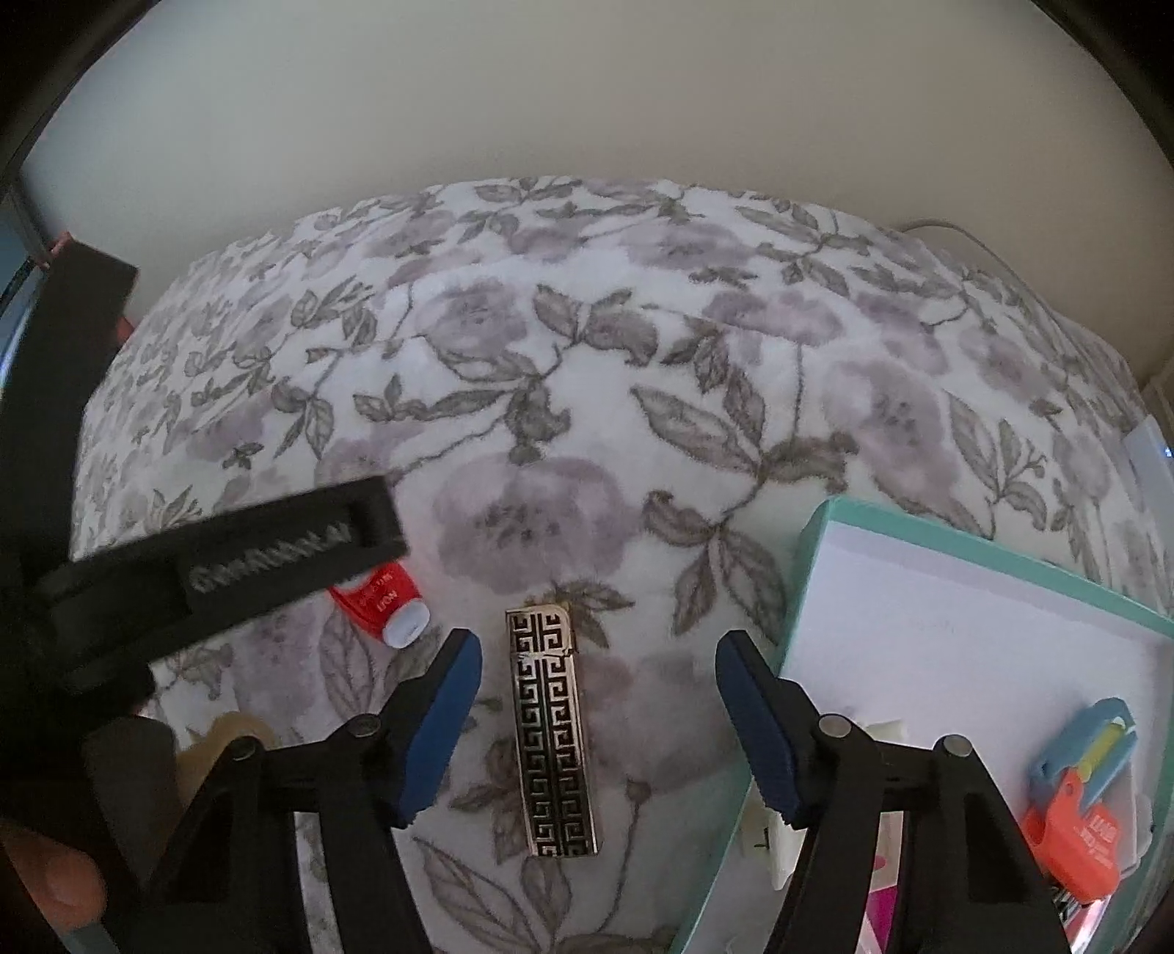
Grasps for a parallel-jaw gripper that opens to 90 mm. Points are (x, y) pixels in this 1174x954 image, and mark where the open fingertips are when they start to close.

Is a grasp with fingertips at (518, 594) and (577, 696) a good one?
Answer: No

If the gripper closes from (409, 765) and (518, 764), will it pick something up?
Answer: No

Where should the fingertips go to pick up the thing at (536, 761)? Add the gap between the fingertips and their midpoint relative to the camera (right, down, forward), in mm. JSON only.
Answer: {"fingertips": [[490, 736], [624, 726]], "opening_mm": 44, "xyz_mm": [-12, 68, 132]}

